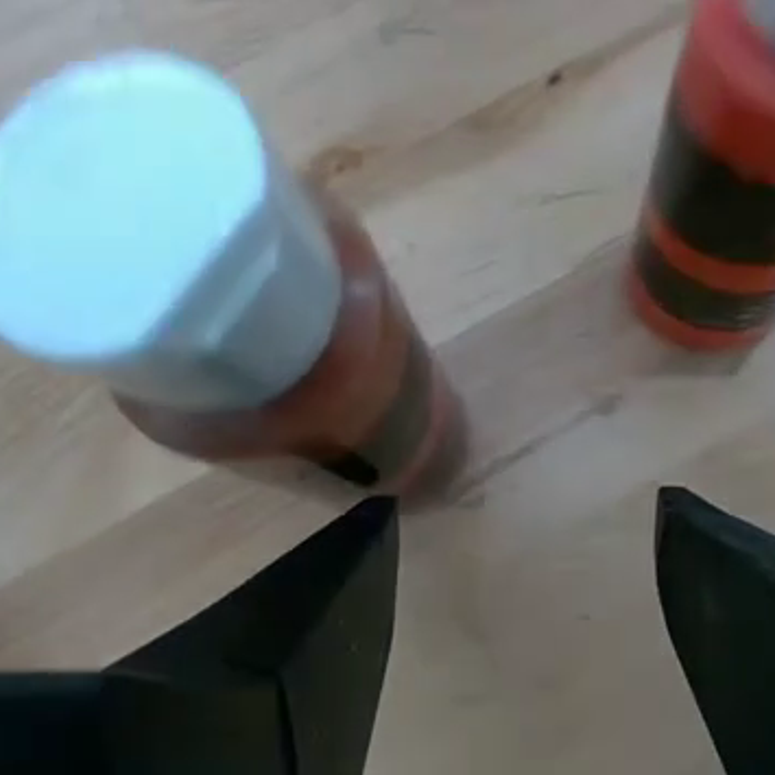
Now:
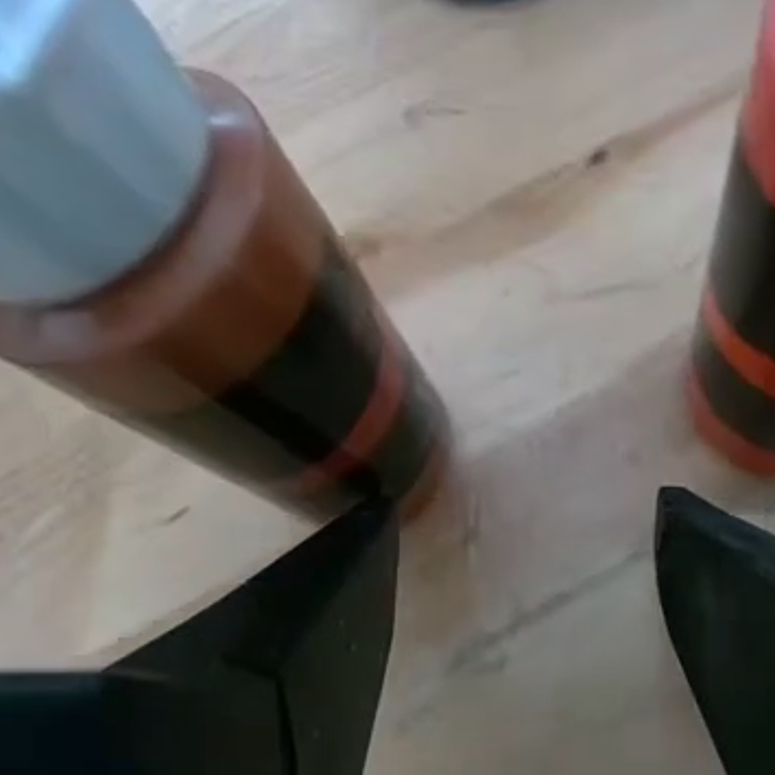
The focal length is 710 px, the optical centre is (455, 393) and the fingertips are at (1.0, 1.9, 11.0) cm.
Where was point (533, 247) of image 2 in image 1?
[499, 160]
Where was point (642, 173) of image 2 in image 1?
[595, 93]
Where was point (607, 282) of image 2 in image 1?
[564, 190]
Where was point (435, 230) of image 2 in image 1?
[410, 144]
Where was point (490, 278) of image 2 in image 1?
[461, 187]
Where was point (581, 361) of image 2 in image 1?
[542, 257]
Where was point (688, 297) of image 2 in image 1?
[631, 205]
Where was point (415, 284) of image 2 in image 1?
[394, 193]
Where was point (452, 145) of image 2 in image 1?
[423, 63]
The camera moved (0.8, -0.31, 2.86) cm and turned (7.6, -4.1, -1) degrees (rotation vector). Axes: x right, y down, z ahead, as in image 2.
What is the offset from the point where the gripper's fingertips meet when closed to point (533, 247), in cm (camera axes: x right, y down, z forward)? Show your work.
Match in image 1: (499, 160)
Lens distortion: small
With the camera's turn undone = (499, 160) rotated by (-7.6, 4.1, 1) degrees = (551, 261)
Parallax in x = 551 − 533 = 18 px
Pixels from centre = 551 − 455 = 96 px
Depth = (focal length × move right − pixels from centre × move ahead) / parallax = (710 × 0.8 − 96 × 2.86) / 18 = (568 − 274.56) / 18 = 293.44 / 18 = 16.3 cm
Right of the camera = (x − centre x) × depth / focal length = (533 − 455) × 16.3 / 710 = 1.8 cm
Down from the camera = (y − centre y) × depth / focal length = (247 − 393) × 16.3 / 710 = -3.4 cm
Offset = (right, down, depth) − fingertips = (1.8, -3.4, 16.3) − (1.0, 1.9, 11.0) = (0.8, -5.3, 5.3) cm
Between the fingers? no
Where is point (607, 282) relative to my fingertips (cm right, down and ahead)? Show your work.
Match in image 1: (564, 190)
Lens distortion: small
With the camera's turn undone = (564, 190) rotated by (-7.6, 4.1, 1) degrees = (616, 289)
Parallax in x = 616 − 607 = 9 px, too small to triangulate
Depth by eye ≈ 14.6 cm
Right of the camera = (x − centre x) × depth / focal length = (607 − 455) × 14.6 / 710 = 3.1 cm
Down from the camera = (y − centre y) × depth / focal length = (282 − 393) × 14.6 / 710 = -2.3 cm
Offset = (right, down, depth) − fingertips = (3.1, -2.3, 14.6) − (1.0, 1.9, 11.0) = (2.1, -4.2, 3.6) cm
Between the fingers? no
